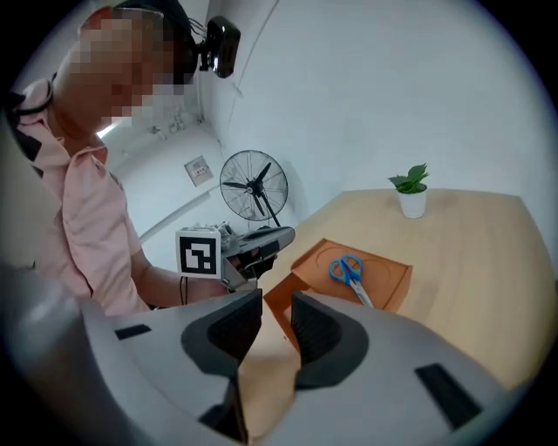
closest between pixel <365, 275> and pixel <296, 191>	Pixel <365, 275>
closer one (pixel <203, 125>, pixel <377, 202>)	Pixel <377, 202>
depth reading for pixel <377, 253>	318 mm
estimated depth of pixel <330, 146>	728 mm
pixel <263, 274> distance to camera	481 mm
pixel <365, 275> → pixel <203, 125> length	3394 mm
